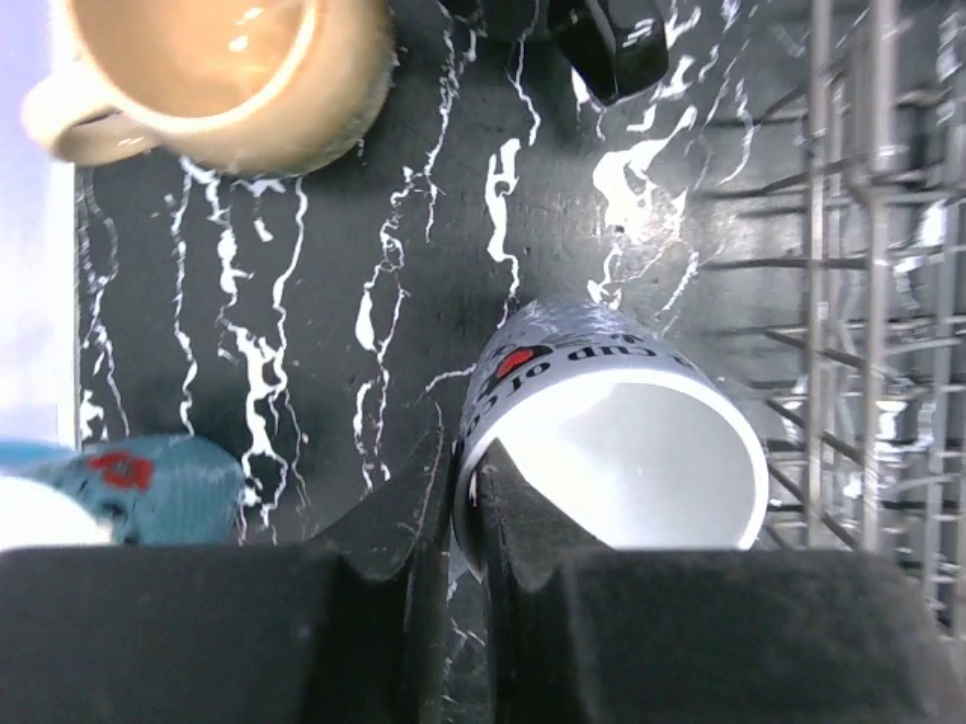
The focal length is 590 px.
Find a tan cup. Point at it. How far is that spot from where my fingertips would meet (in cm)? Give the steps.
Where the fingertips would meet: at (464, 441), depth ≈ 14.9 cm
Tan cup: at (252, 61), depth ≈ 24.5 cm
Ahead = object depth - fingertip depth = 24.5 - 14.9 = 9.6 cm
Right of the fingertips ≈ -9.0 cm
Down from the fingertips ≈ -14.7 cm
Total distance = √(ahead² + right² + down²) = √(9.6² + (-9.0)² + (-14.7)²) = 19.7 cm
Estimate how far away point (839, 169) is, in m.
0.239
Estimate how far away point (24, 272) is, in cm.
29.3
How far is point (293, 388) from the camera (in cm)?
28.6
